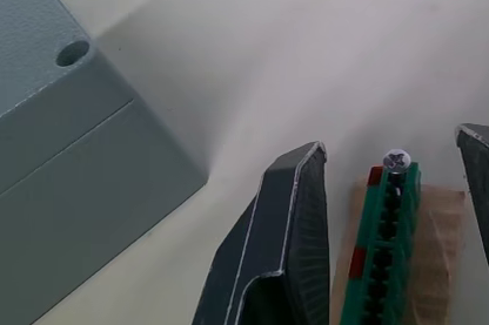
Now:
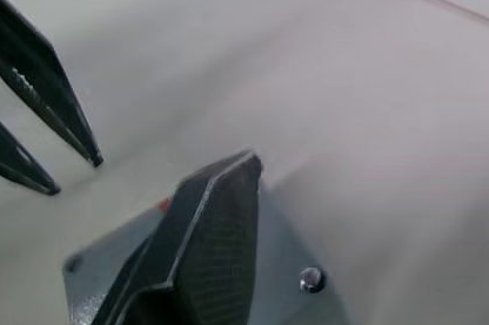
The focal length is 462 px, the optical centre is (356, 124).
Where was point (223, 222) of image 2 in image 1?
on the gripper
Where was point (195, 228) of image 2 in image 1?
on the gripper
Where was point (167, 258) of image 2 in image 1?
on the gripper
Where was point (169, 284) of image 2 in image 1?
on the gripper
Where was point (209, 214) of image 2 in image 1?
on the gripper
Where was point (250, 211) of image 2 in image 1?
on the gripper
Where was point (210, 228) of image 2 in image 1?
on the gripper
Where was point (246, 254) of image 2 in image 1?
on the gripper
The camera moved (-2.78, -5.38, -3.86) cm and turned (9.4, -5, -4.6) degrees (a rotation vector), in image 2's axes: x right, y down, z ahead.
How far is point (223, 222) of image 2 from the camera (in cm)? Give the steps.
Match in image 1: it moves with the camera, so can't triangulate
Depth ≈ 7.7 cm
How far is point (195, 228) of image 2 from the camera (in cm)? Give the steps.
Match in image 1: it moves with the camera, so can't triangulate
Depth ≈ 6.7 cm
